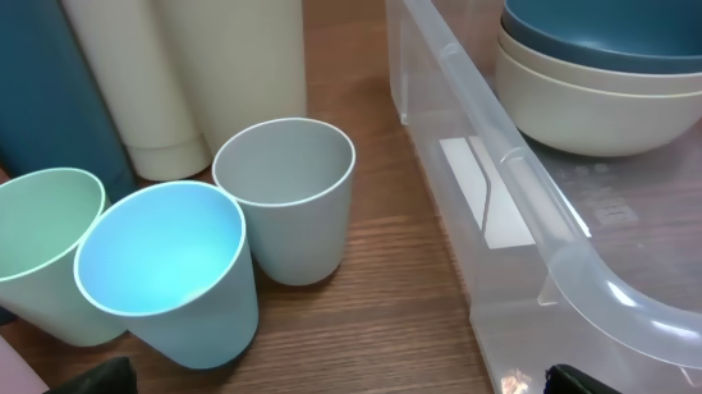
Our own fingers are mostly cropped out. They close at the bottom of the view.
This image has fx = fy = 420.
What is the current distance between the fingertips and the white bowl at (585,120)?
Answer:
277 mm
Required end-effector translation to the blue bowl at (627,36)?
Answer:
Right 247 mm / up 67 mm / forward 327 mm
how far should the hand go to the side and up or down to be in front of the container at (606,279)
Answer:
Right 74 mm / up 10 mm
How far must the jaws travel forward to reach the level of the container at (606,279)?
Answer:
27 mm
